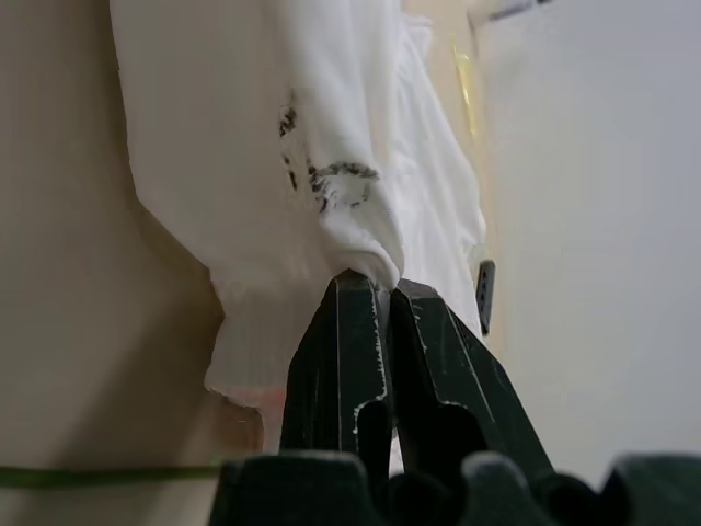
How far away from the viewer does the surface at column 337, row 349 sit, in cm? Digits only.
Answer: 6.5
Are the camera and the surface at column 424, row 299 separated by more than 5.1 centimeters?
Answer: Yes.
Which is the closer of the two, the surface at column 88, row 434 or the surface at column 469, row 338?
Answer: surface at column 469, row 338
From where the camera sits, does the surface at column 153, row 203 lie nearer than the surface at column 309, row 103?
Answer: No.
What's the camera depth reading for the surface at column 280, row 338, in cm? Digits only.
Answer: 10.7
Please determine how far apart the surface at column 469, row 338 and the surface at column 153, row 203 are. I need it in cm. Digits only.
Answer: 7.7
